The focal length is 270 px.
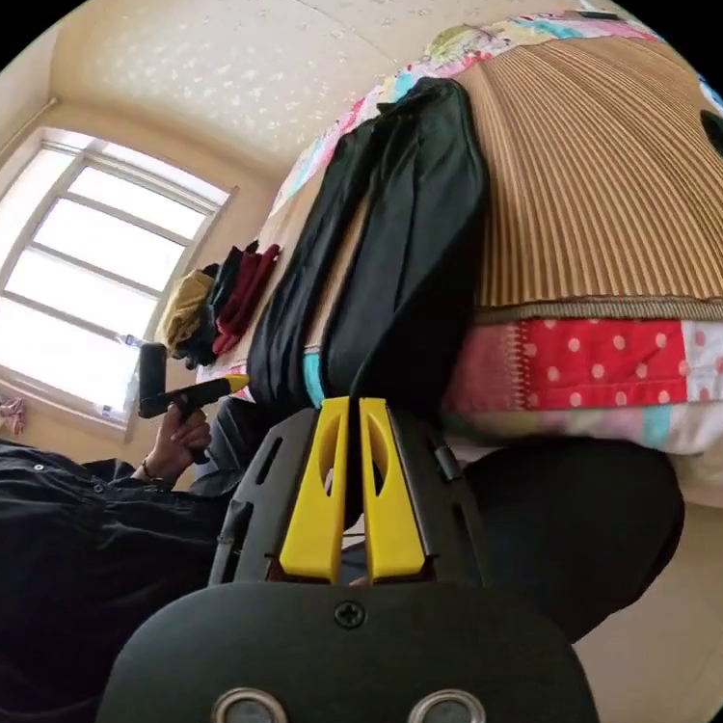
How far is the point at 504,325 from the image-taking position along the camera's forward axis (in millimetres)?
191

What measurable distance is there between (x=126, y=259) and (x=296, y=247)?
183.9 cm

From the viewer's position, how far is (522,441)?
7.40 inches

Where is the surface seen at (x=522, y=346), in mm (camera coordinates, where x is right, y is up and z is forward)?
(117, 14, 179)

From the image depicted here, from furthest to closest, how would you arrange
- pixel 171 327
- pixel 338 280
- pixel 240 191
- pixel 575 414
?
pixel 240 191
pixel 171 327
pixel 338 280
pixel 575 414

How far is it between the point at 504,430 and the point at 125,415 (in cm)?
206.8

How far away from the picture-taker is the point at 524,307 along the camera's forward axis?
0.181 metres

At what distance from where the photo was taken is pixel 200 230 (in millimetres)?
1855

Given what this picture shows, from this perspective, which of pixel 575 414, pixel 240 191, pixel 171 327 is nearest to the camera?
pixel 575 414

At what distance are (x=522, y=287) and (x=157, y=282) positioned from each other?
2.264m

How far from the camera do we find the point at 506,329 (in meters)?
0.189

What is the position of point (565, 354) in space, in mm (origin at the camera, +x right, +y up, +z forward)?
(141, 10, 157)

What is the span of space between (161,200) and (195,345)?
6.095ft

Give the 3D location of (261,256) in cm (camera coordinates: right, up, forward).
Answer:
(-31.6, 34.6, 81.2)

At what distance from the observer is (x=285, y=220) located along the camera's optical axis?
101.8 centimetres

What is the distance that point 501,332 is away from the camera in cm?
19.1

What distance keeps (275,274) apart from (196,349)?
43.6cm

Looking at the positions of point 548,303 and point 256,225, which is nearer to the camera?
point 548,303

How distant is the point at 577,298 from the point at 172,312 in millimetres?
1073

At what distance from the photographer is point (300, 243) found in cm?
66.7

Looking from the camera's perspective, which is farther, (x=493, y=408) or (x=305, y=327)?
(x=305, y=327)

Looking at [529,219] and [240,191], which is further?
[240,191]

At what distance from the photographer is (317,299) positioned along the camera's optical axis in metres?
0.444
